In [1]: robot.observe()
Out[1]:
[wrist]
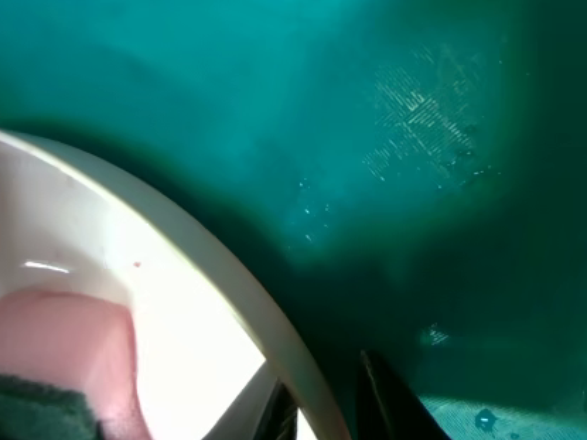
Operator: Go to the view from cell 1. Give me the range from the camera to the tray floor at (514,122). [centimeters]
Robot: 7 cm
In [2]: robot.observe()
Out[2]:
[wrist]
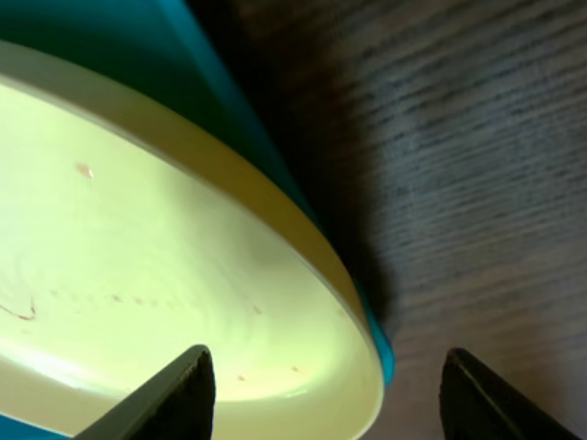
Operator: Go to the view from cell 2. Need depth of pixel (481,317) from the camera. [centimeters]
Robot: 15 cm
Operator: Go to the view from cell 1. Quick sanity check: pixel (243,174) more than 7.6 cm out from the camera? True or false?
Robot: true
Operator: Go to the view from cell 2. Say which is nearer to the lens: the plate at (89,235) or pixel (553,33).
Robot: pixel (553,33)
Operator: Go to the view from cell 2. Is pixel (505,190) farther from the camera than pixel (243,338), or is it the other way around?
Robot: pixel (243,338)
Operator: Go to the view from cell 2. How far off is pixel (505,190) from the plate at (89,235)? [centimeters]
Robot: 12 cm
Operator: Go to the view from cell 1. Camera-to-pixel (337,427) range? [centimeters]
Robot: 9 cm
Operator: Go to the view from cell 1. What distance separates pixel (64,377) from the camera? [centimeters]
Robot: 10 cm
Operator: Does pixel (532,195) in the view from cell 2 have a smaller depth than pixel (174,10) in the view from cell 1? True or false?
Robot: false
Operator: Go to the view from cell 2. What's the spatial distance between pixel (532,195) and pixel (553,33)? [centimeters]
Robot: 4 cm
